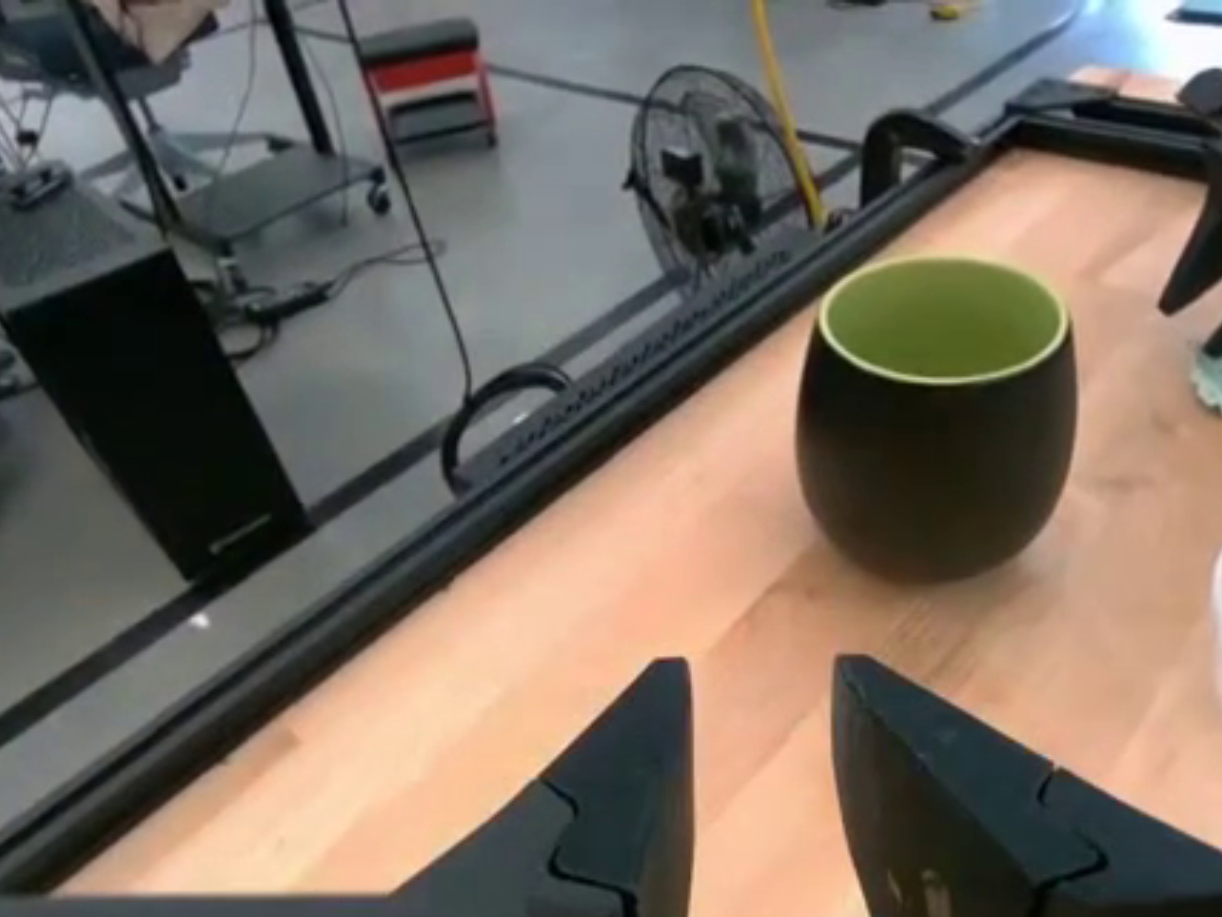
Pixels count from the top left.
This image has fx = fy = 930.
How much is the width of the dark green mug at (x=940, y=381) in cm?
That'd be about 9.6 cm.

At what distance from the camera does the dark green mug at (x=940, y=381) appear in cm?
Somewhere near 29.6 cm.

